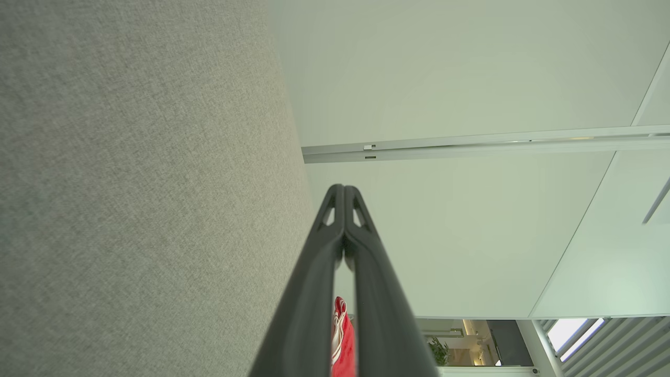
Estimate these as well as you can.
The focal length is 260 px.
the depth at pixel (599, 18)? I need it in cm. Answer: 54.9 centimetres
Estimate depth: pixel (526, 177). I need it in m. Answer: 0.753 metres
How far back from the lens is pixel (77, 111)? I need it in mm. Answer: 108 millimetres
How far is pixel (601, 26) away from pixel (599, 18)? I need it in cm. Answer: 2.2 centimetres
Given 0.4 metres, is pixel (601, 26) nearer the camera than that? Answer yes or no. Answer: no
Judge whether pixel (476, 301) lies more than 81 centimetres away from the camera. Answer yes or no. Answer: yes
